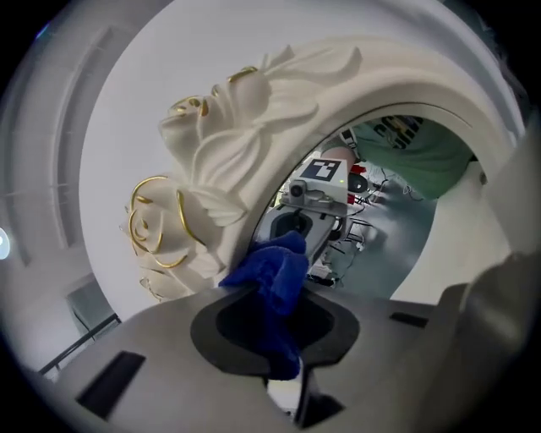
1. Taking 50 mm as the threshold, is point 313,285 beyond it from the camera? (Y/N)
Y
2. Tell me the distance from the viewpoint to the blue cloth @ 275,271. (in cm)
approximately 8.6 cm
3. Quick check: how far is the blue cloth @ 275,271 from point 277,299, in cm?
approximately 1.9 cm
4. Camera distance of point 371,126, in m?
approximately 0.333 m
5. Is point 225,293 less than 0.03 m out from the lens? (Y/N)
N
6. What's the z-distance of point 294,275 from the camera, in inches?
approximately 3.2 in
